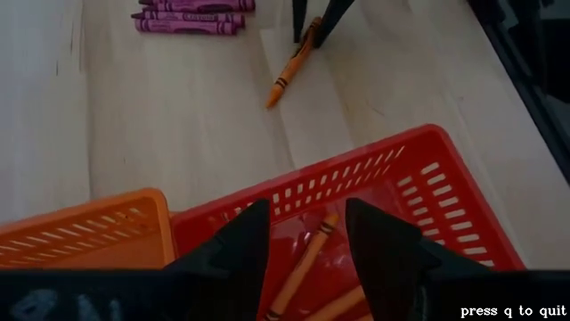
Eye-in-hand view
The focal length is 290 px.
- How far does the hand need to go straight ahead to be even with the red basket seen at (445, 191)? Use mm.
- 52mm
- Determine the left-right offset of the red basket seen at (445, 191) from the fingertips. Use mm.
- right by 80mm
